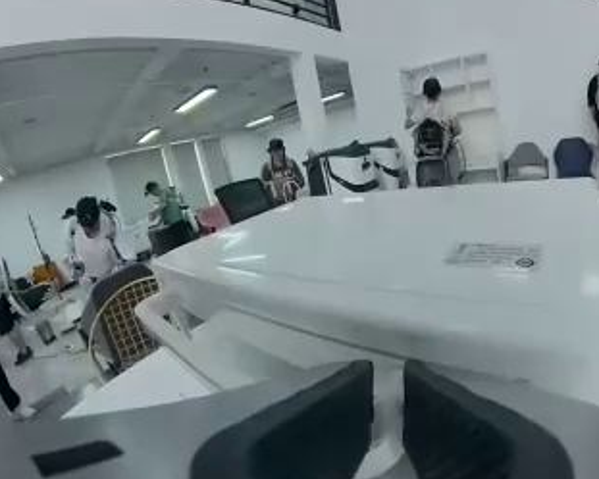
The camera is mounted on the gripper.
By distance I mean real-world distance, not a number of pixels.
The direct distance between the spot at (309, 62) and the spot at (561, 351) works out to 394 cm.
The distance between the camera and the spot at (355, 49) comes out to 327 cm.
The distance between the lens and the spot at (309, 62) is 331 cm.
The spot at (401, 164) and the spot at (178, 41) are 270 cm apart.
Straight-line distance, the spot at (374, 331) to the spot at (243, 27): 338 cm.
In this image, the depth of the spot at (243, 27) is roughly 263 cm.
